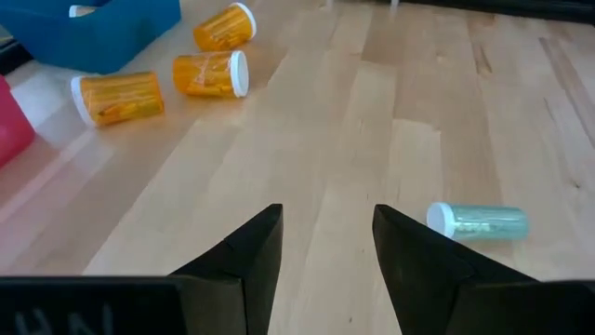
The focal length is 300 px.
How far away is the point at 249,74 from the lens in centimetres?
36.1

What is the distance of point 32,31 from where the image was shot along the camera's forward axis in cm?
32.1

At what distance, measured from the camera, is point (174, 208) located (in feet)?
0.775

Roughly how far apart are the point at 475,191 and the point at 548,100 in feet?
0.645

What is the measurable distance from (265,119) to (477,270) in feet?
0.878

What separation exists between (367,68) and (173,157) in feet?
0.838

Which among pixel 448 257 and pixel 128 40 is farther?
pixel 128 40

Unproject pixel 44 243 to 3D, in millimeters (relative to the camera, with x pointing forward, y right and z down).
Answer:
(214, -184, 51)

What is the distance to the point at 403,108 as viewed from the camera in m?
0.328

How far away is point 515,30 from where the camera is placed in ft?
1.546

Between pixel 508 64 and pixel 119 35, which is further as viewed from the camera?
pixel 508 64

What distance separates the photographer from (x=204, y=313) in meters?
0.044

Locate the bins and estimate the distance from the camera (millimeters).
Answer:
(102, 37), 317 millimeters

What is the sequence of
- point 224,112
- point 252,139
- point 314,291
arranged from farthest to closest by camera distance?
point 224,112, point 252,139, point 314,291

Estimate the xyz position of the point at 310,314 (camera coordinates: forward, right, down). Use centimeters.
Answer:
(18.9, 0.7, 9.0)

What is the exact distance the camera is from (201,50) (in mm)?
384

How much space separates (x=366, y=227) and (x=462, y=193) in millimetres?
94

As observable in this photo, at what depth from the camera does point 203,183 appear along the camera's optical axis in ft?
0.829
